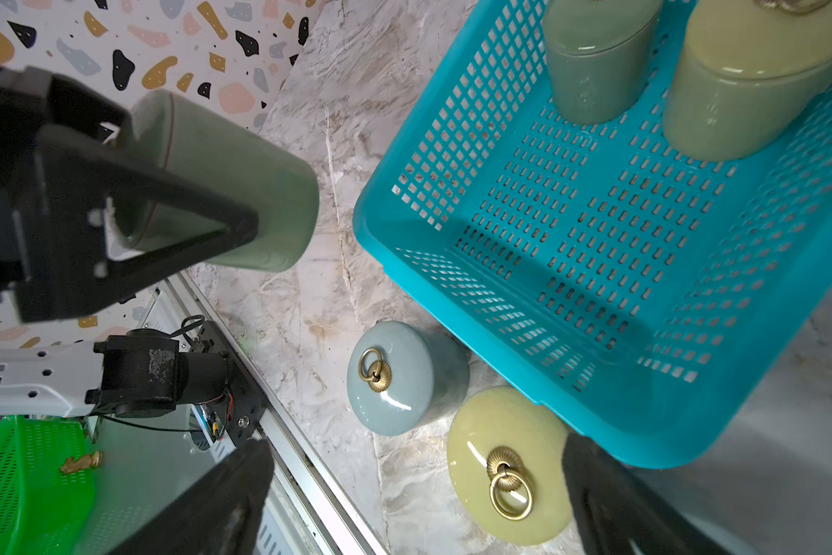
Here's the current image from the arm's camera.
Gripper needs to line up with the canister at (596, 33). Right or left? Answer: Right
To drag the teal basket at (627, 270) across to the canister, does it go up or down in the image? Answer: Up
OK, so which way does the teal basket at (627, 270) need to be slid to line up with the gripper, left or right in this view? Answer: Left
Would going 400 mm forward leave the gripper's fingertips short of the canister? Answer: No
